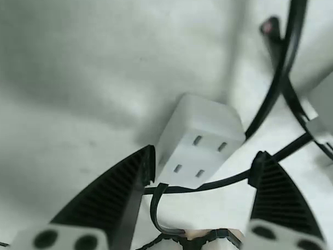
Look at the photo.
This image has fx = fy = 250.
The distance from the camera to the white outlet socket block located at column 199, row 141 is 10.9cm.
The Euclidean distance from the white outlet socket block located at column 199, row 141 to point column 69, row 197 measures 13.5cm.
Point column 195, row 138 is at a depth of 10.7cm.
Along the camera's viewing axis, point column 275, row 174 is 10.4cm out.
